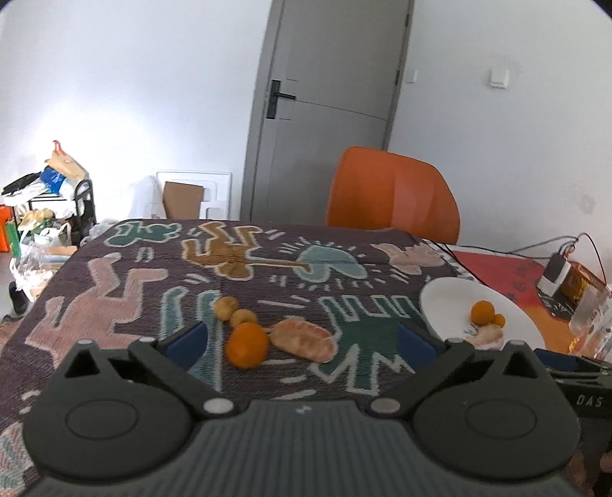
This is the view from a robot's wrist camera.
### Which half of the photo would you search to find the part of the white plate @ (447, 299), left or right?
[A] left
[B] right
B

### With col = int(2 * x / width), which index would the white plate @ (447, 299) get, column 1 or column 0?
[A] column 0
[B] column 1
B

